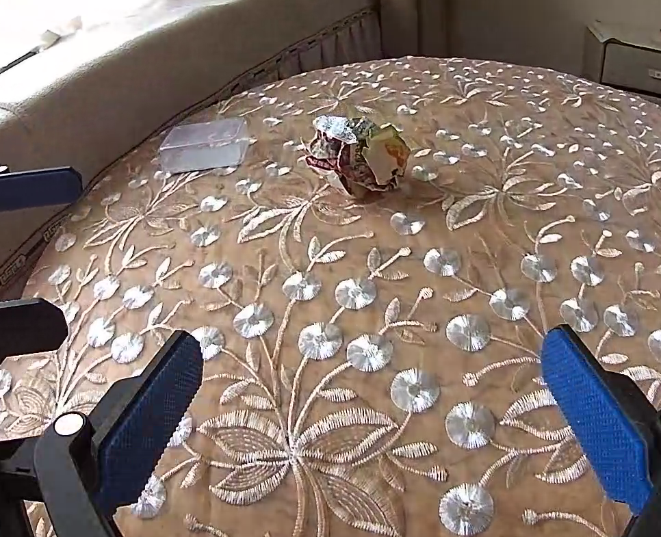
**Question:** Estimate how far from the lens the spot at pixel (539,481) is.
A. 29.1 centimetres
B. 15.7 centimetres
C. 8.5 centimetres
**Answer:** B. 15.7 centimetres

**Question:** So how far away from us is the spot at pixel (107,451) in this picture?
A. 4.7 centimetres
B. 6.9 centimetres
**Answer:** B. 6.9 centimetres

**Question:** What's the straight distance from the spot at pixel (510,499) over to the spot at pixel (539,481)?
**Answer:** 1.6 centimetres

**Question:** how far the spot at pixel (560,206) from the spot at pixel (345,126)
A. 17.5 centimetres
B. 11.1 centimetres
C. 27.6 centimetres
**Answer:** A. 17.5 centimetres

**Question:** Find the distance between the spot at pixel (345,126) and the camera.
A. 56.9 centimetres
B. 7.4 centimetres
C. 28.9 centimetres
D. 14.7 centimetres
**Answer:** C. 28.9 centimetres

